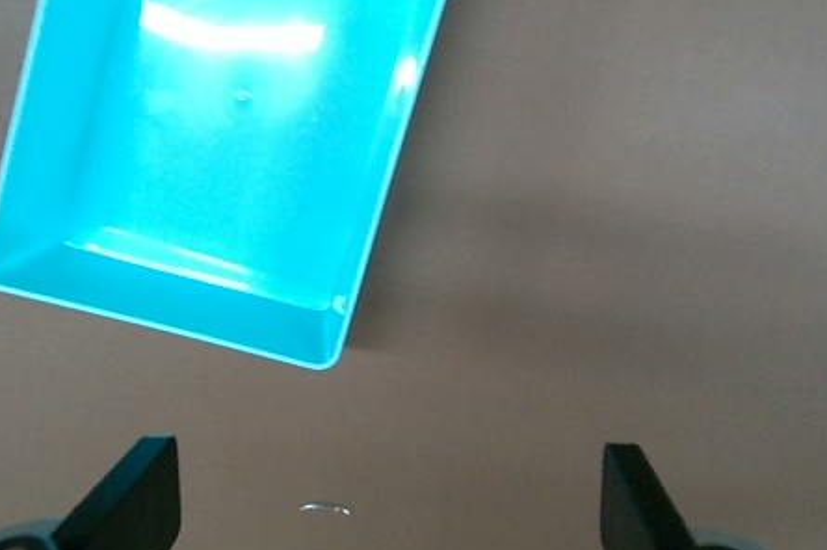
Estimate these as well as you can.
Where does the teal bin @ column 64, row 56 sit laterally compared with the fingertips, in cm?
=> 24.4 cm to the left
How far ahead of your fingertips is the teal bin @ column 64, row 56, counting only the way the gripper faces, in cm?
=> about 33.7 cm
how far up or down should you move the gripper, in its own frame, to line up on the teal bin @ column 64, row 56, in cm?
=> 13.9 cm up
